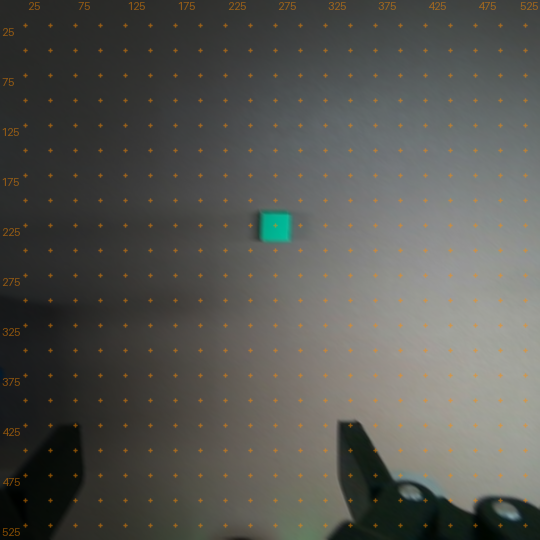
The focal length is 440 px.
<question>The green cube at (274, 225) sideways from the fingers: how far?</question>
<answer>5.7 centimeters to the right</answer>
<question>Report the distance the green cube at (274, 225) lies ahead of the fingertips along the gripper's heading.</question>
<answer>38.4 centimeters</answer>
